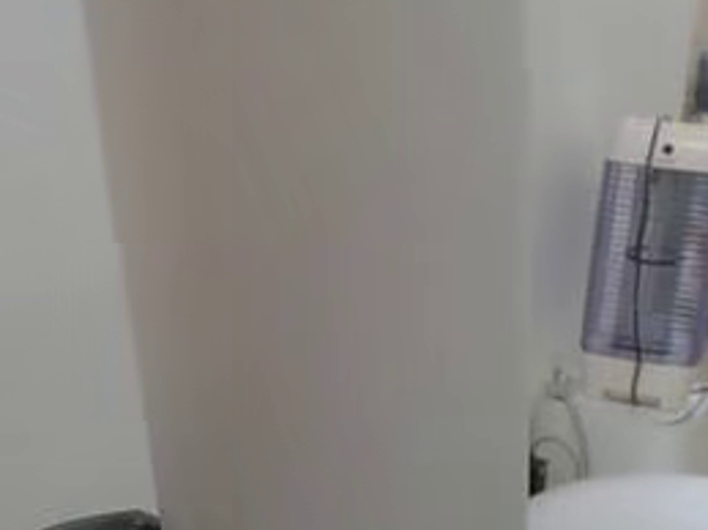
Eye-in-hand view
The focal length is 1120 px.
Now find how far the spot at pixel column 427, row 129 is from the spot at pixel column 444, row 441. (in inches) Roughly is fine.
About 1 inch

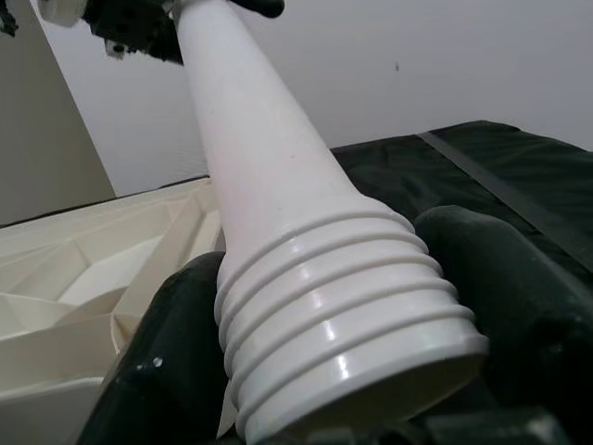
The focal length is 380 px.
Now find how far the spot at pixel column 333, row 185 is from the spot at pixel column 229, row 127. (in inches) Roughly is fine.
About 2 inches

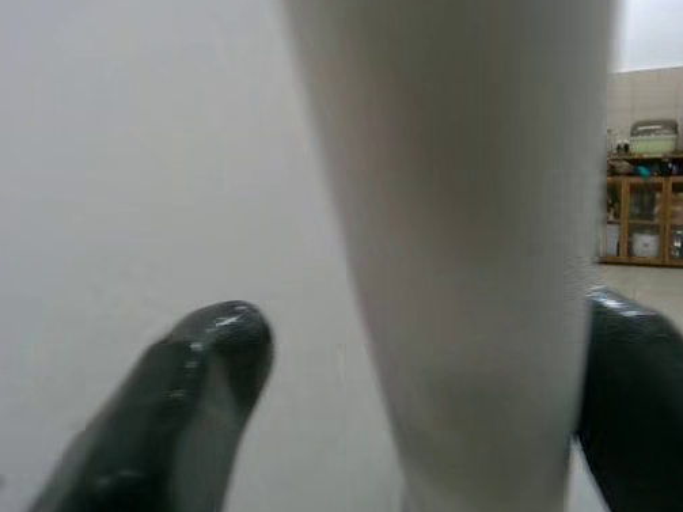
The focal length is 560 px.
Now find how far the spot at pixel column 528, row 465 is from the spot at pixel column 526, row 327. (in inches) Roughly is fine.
About 1 inch

